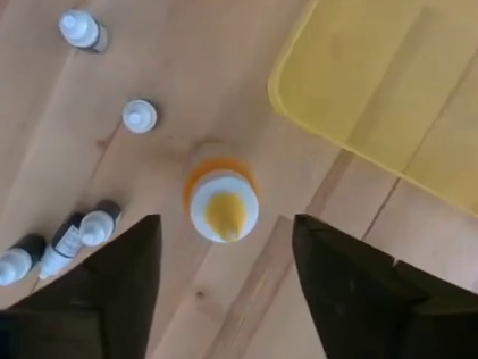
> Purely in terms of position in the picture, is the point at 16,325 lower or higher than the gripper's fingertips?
lower
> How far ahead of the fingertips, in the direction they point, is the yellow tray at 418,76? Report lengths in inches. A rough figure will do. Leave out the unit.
5
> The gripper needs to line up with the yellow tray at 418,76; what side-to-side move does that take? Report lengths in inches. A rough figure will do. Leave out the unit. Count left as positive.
-5
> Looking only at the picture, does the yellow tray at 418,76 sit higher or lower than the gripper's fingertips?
higher
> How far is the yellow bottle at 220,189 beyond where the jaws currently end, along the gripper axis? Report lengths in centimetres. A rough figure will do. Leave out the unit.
4
